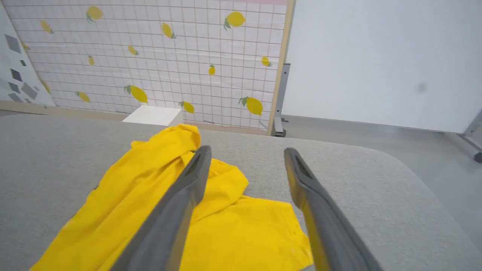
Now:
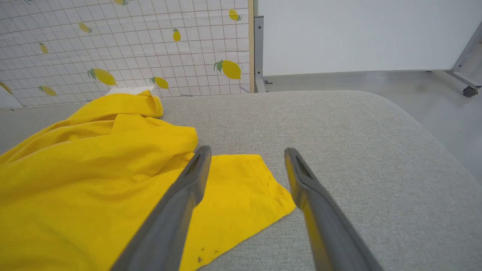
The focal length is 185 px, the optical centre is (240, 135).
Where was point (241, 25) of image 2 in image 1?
[270, 70]
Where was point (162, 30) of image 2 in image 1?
[200, 64]
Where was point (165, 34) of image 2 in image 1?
[202, 68]
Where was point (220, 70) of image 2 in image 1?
[244, 104]
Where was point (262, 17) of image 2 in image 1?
[289, 64]
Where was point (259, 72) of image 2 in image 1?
[278, 110]
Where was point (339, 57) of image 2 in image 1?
[355, 108]
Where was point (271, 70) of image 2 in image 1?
[290, 109]
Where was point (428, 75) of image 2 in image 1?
[440, 136]
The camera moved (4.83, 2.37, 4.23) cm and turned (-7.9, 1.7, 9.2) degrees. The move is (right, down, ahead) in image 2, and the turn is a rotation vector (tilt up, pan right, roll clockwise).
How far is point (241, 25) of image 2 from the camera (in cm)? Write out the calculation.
Same point in image 1: (270, 70)
Lens distortion: small
Corrected for the turn = (270, 70) rotated by (7.9, -1.7, -9.2) degrees = (253, 36)
Disparity in x = 253 - 241 = 12 px
Pixels from centre = 253 - 240 = 13 px
Depth = (focal length * move right - pixels from centre * move ahead) / disparity = (185 * 4.83 - 13 * 4.23) / 12 = (893.55 - 54.99) / 12 = 838.56 / 12 = 69.9 cm
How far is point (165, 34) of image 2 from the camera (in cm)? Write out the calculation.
Same point in image 1: (202, 68)
Lens distortion: small
Corrected for the turn = (202, 68) rotated by (7.9, -1.7, -9.2) degrees = (181, 45)
Disparity in x = 181 - 165 = 16 px
Pixels from centre = 181 - 240 = -59 px
Depth = (focal length * move right - pixels from centre * move ahead) / disparity = (185 * 4.83 - (-59) * 4.23) / 16 = (893.55 - (-249.57)) / 16 = 1143.12 / 16 = 71.4 cm
